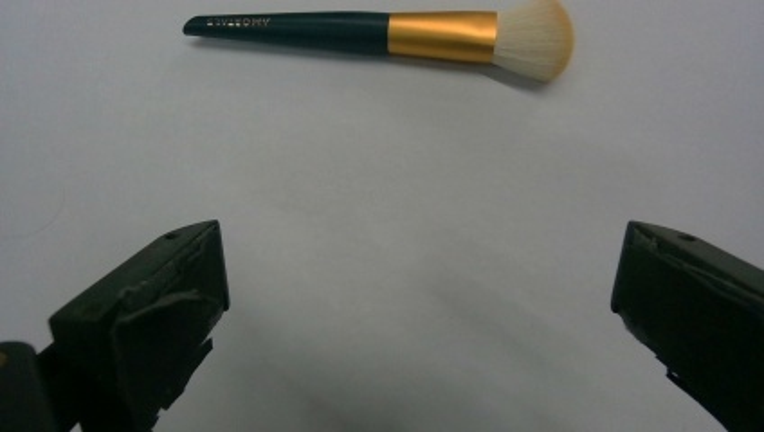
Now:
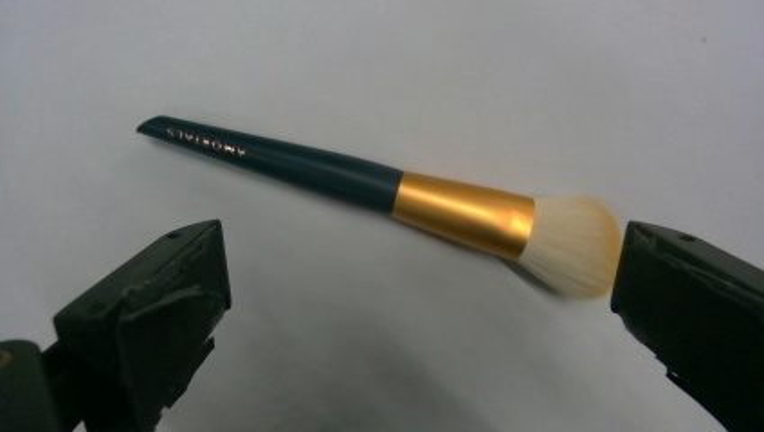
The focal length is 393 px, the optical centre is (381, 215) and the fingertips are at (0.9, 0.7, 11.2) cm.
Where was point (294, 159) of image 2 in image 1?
[306, 20]
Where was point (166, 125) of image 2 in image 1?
[205, 19]
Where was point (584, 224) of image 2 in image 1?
[538, 15]
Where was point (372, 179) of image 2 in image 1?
[367, 21]
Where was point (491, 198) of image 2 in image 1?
[462, 15]
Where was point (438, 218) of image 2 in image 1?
[424, 38]
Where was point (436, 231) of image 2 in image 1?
[425, 52]
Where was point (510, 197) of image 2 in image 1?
[478, 12]
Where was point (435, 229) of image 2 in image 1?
[423, 50]
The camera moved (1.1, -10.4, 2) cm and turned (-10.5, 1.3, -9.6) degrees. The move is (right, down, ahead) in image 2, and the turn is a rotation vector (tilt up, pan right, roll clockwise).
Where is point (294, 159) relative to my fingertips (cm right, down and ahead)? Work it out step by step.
In image 1: (306, 20)
Lens distortion: small
Without the rotation = (306, 20) rotated by (10.5, -1.3, 9.6) degrees = (331, -93)
Parallax in y = -93 − 159 = -252 px
Pixels from centre = -93 − 215 = -308 px
Depth = (focal length × move down − pixels from centre × move ahead) ÷ parallax = (393 × (-10.4) − (-308) × 2) ÷ (-252) = (-4087.2 − (-616)) ÷ (-252) = -3471.2 ÷ (-252) = 13.8 cm
Right of the camera = (x − centre x) × depth ÷ focal length = (294 − 381) × 13.8 ÷ 393 = -3.1 cm
Down from the camera = (y − centre y) × depth ÷ focal length = (159 − 215) × 13.8 ÷ 393 = -2.0 cm
From the fingertips = (right, down, depth) − fingertips = (-3.1, -2.0, 13.8) − (0.9, 0.7, 11.2) = (-4.0, -2.7, 2.6) cm
Would closing now pinch that exact spot? no
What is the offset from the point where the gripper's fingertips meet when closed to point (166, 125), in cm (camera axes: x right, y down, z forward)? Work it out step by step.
In image 1: (205, 19)
Lens distortion: small
Without the rotation = (205, 19) rotated by (10.5, -1.3, 9.6) degrees = (217, -117)
Parallax in y = -117 − 125 = -242 px
Pixels from centre = -117 − 215 = -332 px
Depth = (focal length × move down − pixels from centre × move ahead) ÷ parallax = (393 × (-10.4) − (-332) × 2) ÷ (-242) = (-4087.2 − (-664)) ÷ (-242) = -3423.2 ÷ (-242) = 14.1 cm
Right of the camera = (x − centre x) × depth ÷ focal length = (166 − 381) × 14.1 ÷ 393 = -7.7 cm
Down from the camera = (y − centre y) × depth ÷ focal length = (125 − 215) × 14.1 ÷ 393 = -3.2 cm
From the fingertips = (right, down, depth) − fingertips = (-7.7, -3.2, 14.1) − (0.9, 0.7, 11.2) = (-8.6, -3.9, 2.9) cm
Would closing now pinch that exact spot? no
